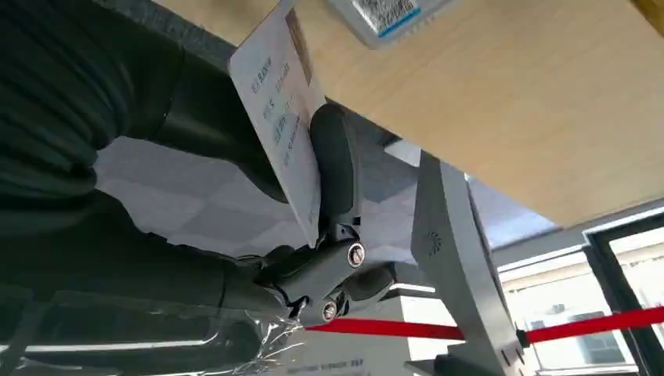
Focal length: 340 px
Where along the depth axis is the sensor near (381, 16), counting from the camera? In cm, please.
Roughly 15.4 cm
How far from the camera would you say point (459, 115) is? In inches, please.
Roughly 10.5 in
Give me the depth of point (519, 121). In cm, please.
Roughly 28.2 cm
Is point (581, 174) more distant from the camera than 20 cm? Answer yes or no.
Yes
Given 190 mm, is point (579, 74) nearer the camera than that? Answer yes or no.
No
